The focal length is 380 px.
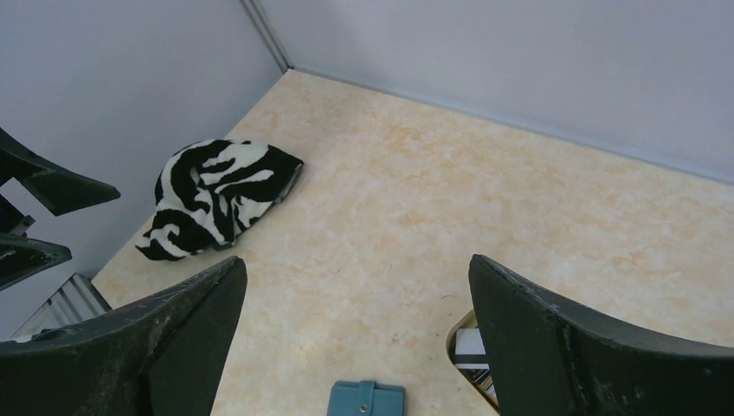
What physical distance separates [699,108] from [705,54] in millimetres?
82

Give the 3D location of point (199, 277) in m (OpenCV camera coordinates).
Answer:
(-0.051, 0.020, 0.113)

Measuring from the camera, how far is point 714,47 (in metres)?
0.425

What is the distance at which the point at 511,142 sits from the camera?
67.6cm

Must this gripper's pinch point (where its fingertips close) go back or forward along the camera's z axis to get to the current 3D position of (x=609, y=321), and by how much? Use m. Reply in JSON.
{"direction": "back", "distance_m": 0.063}

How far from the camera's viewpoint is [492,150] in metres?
0.679

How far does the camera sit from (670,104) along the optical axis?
1.658 feet

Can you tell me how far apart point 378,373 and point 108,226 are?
0.722 meters

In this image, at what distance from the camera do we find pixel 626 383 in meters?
0.061

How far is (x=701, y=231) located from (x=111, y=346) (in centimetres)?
66.7

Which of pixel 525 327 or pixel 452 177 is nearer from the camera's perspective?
pixel 525 327

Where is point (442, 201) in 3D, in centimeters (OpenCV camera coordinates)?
(13.1, -1.6, 65.3)

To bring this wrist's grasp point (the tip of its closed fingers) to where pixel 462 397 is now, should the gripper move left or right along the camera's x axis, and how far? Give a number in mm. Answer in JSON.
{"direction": "right", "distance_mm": 129}

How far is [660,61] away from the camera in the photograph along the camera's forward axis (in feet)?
1.541

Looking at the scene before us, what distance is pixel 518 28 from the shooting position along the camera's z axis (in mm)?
552

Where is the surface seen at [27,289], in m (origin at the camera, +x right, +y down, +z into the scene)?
(-0.717, 0.167, 0.781)

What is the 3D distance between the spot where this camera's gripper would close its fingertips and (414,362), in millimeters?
433

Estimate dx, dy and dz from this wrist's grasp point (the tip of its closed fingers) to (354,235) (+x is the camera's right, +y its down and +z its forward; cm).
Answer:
(-1.9, 2.4, 52.2)

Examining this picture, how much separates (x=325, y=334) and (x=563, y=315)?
0.542 m

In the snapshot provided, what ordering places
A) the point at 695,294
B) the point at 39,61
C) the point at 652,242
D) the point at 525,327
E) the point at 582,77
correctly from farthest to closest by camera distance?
1. the point at 39,61
2. the point at 582,77
3. the point at 652,242
4. the point at 695,294
5. the point at 525,327

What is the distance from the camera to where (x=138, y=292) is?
0.754m

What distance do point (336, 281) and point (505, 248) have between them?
0.911 ft

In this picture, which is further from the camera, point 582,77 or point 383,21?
point 383,21

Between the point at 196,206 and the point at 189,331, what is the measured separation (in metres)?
0.713

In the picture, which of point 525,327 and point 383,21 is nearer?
point 525,327

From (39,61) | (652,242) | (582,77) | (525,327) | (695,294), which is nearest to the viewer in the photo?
(525,327)

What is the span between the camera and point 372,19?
718mm
